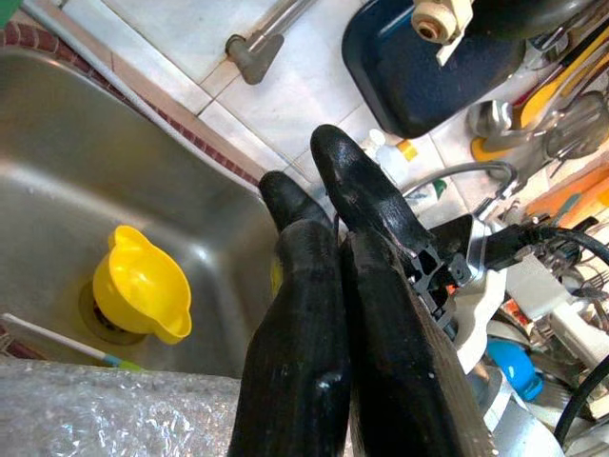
The width of the yellow funnel-like cup is twelve centimetres.
